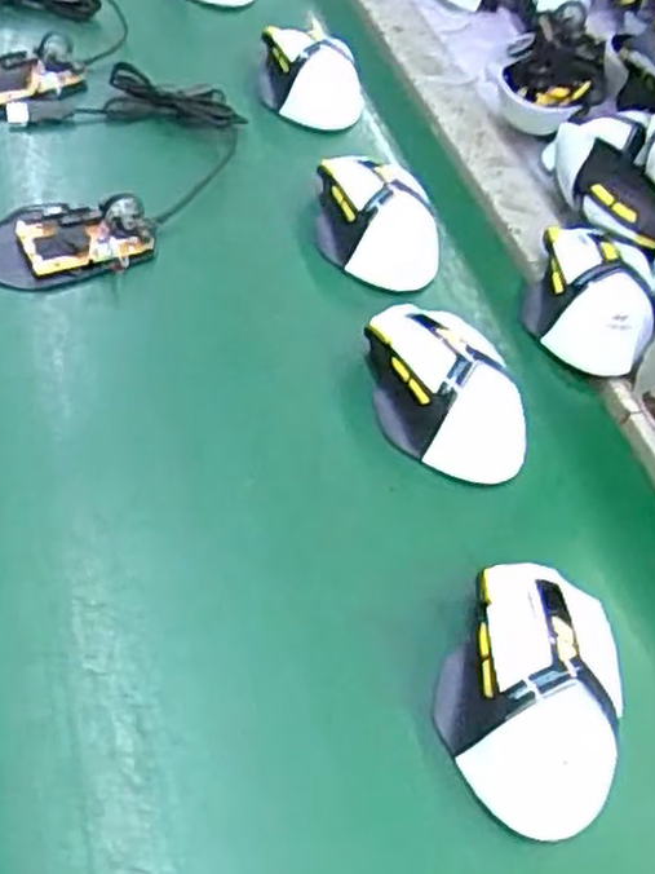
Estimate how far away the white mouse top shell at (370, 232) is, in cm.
60.4
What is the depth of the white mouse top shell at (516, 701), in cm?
40.4
